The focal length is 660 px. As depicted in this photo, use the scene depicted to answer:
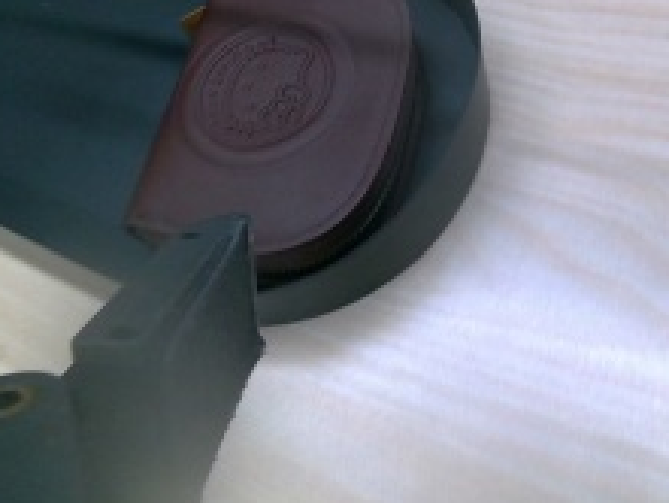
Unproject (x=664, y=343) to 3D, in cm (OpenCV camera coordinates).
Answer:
(9.0, 2.5, 17.2)

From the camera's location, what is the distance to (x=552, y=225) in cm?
19.5

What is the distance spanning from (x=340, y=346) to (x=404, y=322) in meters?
0.02

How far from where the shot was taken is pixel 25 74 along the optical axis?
295mm

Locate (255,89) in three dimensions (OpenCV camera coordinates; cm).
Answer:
(-2.5, -5.3, 21.5)

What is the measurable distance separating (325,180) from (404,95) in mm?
36

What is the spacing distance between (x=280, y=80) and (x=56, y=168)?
4.23 inches

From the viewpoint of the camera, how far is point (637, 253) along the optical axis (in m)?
0.18

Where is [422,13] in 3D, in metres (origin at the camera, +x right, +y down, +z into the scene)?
(0.033, -0.088, 0.237)

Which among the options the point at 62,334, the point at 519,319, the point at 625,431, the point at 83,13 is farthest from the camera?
the point at 83,13

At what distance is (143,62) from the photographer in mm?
274

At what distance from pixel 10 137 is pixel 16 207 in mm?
36

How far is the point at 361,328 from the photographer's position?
20.2 centimetres

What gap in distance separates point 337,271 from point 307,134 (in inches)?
1.82

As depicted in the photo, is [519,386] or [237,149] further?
[237,149]

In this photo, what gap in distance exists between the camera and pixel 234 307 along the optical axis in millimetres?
95

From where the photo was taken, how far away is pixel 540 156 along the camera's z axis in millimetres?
205

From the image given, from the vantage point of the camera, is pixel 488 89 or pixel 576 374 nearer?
pixel 576 374

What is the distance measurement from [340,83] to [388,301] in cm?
7.0

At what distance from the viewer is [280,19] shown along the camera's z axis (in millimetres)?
223

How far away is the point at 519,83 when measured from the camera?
217 millimetres

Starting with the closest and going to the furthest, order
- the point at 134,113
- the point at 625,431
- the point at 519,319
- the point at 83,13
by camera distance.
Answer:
the point at 625,431 < the point at 519,319 < the point at 134,113 < the point at 83,13
